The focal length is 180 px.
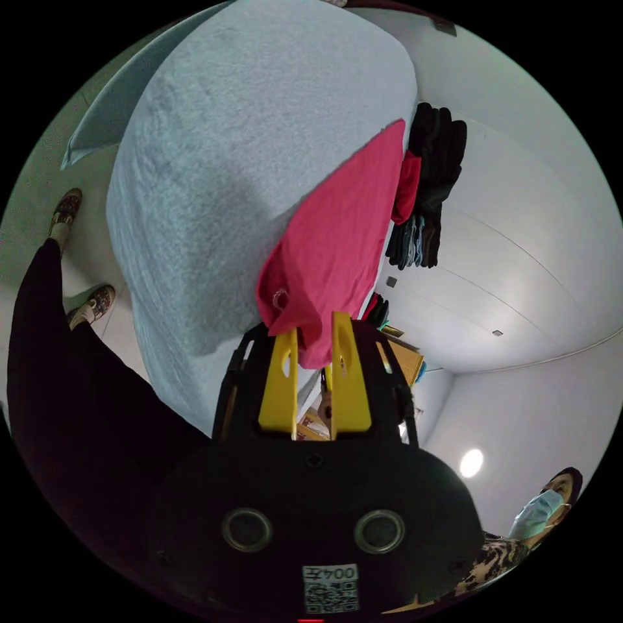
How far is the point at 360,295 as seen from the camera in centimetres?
49.5

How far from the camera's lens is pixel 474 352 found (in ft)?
5.93

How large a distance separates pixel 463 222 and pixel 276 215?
1.18m

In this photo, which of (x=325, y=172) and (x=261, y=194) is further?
(x=325, y=172)

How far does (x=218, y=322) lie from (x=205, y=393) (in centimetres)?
5.1

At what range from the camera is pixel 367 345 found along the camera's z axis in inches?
3.65

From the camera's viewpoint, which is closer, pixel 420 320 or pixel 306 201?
pixel 306 201

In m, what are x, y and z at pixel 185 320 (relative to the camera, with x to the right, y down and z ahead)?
(-0.056, 0.002, 0.069)

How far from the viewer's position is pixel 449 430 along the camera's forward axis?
222.2 cm

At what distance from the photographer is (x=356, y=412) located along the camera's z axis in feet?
0.21

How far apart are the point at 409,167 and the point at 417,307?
1687mm

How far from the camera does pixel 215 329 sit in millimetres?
86

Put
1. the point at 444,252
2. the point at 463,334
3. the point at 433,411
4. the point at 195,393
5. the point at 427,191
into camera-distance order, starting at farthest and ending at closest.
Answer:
1. the point at 433,411
2. the point at 463,334
3. the point at 444,252
4. the point at 427,191
5. the point at 195,393

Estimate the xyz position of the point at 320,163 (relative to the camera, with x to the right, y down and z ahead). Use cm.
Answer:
(0.5, -10.1, 9.6)

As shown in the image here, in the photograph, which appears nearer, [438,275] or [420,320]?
[438,275]

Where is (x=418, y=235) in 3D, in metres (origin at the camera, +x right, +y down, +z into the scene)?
(0.469, -0.359, 0.692)

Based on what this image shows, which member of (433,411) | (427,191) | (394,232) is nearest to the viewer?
(427,191)

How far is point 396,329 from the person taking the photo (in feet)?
8.41

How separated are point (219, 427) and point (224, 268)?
67mm

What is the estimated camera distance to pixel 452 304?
1388 mm

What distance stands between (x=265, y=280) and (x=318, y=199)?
70mm

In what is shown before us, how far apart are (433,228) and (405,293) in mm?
1125

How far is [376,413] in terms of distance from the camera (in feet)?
0.21
